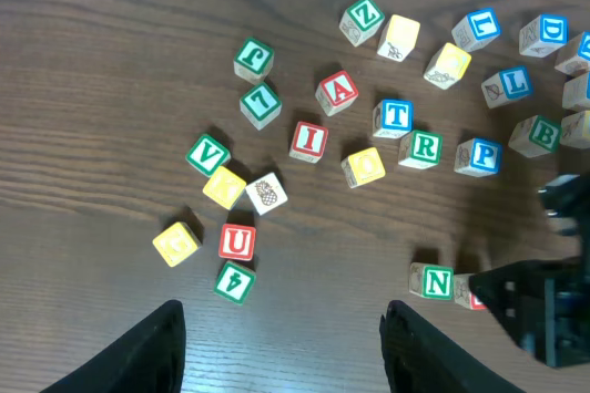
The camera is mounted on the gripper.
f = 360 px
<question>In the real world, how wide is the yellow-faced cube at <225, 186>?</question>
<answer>3.2 centimeters</answer>
